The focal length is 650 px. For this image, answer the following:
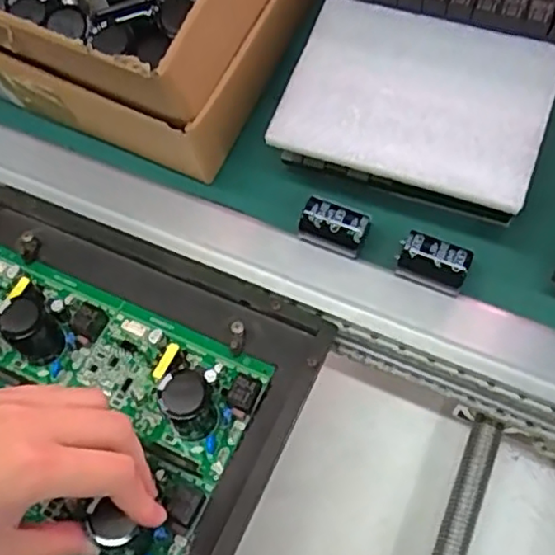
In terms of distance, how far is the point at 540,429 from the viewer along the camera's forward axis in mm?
416

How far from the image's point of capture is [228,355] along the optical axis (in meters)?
0.404

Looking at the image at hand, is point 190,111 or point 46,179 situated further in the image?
point 46,179

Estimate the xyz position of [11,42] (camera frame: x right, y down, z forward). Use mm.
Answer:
(-166, -146, 399)

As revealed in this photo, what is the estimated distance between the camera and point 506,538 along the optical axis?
0.454m

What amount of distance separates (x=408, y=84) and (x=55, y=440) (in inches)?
11.42

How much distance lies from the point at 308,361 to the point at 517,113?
19.3 centimetres

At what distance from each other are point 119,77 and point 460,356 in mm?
261

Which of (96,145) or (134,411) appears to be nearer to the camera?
(134,411)

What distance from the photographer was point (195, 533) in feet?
1.167

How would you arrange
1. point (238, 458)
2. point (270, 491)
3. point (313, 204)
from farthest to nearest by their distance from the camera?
point (270, 491) > point (313, 204) > point (238, 458)

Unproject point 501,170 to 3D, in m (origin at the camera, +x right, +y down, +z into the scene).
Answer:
(0.130, -0.062, 0.377)

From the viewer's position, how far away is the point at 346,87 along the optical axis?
411mm

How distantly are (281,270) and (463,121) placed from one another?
0.147m

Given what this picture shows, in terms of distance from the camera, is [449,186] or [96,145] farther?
[96,145]

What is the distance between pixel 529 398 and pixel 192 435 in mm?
201

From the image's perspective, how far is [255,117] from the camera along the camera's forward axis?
46.4 centimetres

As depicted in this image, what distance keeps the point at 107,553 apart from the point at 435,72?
33.9 cm

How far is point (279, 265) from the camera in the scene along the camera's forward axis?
0.432 meters

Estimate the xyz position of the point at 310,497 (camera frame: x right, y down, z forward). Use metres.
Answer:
(0.023, 0.157, 0.467)

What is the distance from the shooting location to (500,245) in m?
0.430

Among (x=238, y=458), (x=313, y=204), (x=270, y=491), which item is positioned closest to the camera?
(x=238, y=458)

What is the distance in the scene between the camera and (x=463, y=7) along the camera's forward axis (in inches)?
16.10
